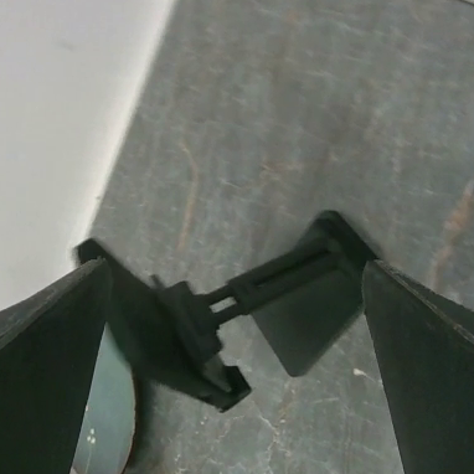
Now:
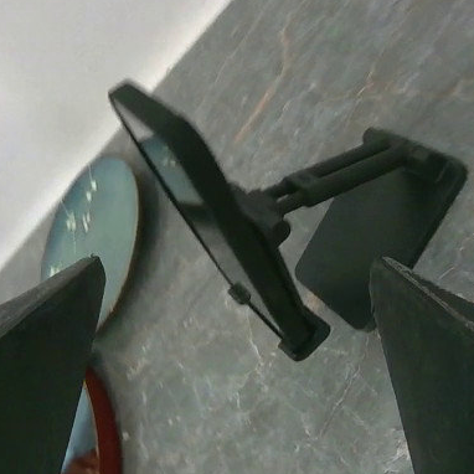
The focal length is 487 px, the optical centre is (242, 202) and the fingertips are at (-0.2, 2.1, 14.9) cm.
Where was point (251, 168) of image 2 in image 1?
[202, 267]
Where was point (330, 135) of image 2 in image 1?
[253, 220]
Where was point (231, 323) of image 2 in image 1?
[239, 408]
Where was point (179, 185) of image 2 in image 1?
[131, 349]
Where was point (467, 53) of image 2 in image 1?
[327, 124]
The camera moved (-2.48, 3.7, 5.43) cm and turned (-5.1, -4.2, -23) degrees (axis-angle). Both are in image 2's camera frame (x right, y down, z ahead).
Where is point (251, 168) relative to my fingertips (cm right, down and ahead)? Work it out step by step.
In image 1: (202, 267)
Lens distortion: small
Without the rotation = (202, 267) rotated by (5.1, 4.2, 23) degrees = (224, 211)
Parallax in y = 211 - 168 = 43 px
Pixels from centre = 211 - 202 = 9 px
Depth = (focal length * move down - pixels from centre * move ahead) / parallax = (487 * 3.7 - 9 * 5.43) / 43 = (1801.9 - 48.87) / 43 = 1753.03 / 43 = 40.8 cm
Right of the camera = (x - centre x) * depth / focal length = (251 - 242) * 40.8 / 487 = 0.8 cm
Down from the camera = (y - centre y) * depth / focal length = (168 - 202) * 40.8 / 487 = -2.8 cm
Offset = (right, down, depth) - fingertips = (0.8, -2.8, 40.8) - (-0.2, 2.1, 14.9) = (1.0, -4.9, 25.9) cm
Between the fingers? no
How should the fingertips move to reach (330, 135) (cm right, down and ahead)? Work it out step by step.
In image 1: (253, 220)
Lens distortion: small
Without the rotation = (253, 220) rotated by (5.1, 4.2, 23) degrees = (289, 188)
Parallax in y = 188 - 135 = 53 px
Pixels from centre = 188 - 202 = -14 px
Depth = (focal length * move down - pixels from centre * move ahead) / parallax = (487 * 3.7 - (-14) * 5.43) / 53 = (1801.9 - (-76.02)) / 53 = 1877.92 / 53 = 35.4 cm
Right of the camera = (x - centre x) * depth / focal length = (330 - 242) * 35.4 / 487 = 6.4 cm
Down from the camera = (y - centre y) * depth / focal length = (135 - 202) * 35.4 / 487 = -4.9 cm
Offset = (right, down, depth) - fingertips = (6.4, -4.9, 35.4) - (-0.2, 2.1, 14.9) = (6.6, -7.0, 20.5) cm
Between the fingers? no
